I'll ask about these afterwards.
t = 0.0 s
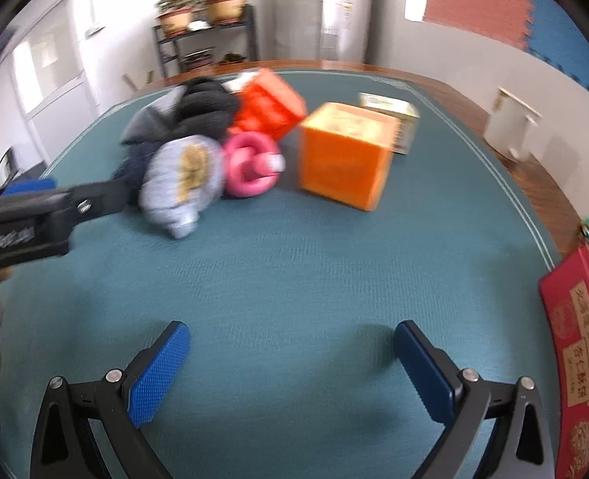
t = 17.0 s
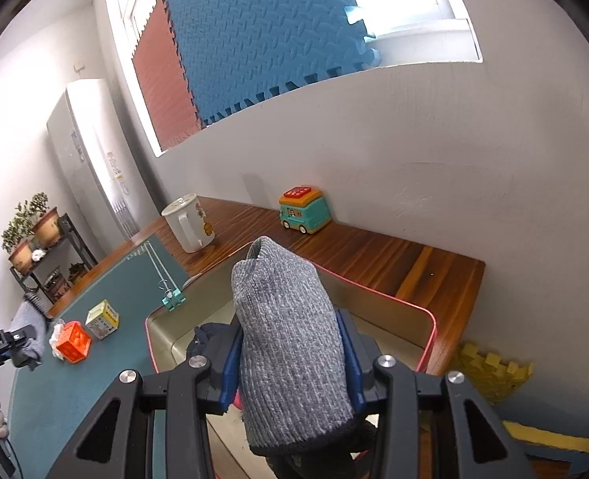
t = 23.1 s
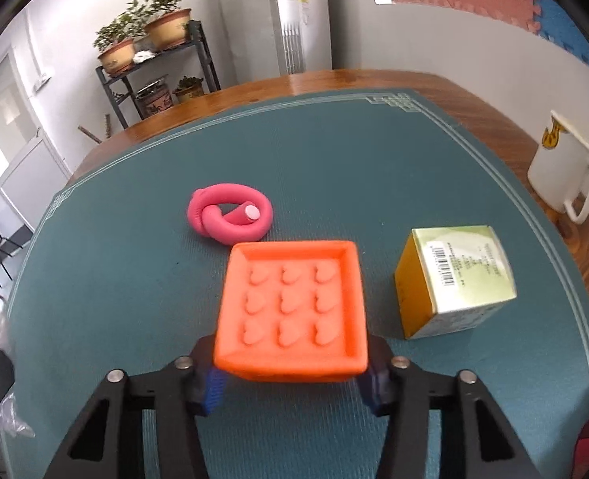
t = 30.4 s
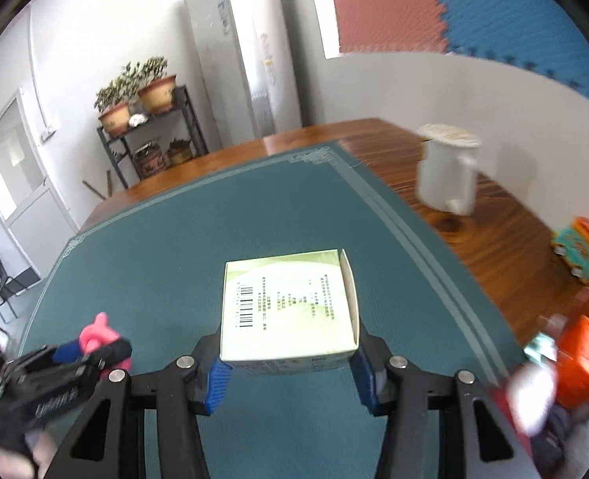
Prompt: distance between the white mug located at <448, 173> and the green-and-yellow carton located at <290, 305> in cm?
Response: 26.2

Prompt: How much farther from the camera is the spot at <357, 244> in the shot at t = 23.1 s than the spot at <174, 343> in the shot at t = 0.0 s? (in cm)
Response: 7.0

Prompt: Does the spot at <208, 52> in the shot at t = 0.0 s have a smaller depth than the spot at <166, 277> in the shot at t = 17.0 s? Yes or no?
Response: no

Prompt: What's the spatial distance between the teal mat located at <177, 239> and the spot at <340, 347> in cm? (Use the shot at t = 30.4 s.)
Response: 32.1

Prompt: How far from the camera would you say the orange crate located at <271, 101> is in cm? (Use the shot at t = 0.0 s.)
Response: 16.7

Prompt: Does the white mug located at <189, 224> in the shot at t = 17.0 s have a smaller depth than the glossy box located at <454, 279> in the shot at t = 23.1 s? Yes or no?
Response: no

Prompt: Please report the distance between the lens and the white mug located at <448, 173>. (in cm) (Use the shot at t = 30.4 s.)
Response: 24.1

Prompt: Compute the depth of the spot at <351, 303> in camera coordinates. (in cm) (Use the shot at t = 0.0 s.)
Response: 12.0

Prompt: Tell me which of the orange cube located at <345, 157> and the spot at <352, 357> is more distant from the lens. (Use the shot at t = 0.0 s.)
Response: orange cube located at <345, 157>

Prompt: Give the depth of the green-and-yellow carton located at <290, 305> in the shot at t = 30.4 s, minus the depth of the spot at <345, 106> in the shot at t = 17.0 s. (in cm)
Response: -17.4

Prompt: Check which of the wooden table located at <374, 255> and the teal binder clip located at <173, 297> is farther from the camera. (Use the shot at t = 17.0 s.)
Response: wooden table

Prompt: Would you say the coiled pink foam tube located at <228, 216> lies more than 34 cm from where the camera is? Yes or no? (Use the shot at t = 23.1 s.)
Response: no

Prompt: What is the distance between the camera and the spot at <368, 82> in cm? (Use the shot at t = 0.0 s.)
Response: 39.5

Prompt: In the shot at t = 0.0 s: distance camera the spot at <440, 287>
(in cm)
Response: 12.4

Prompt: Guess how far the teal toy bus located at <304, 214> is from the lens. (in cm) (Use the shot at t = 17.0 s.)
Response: 37.8

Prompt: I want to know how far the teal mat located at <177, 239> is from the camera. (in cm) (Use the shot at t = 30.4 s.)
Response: 33.3

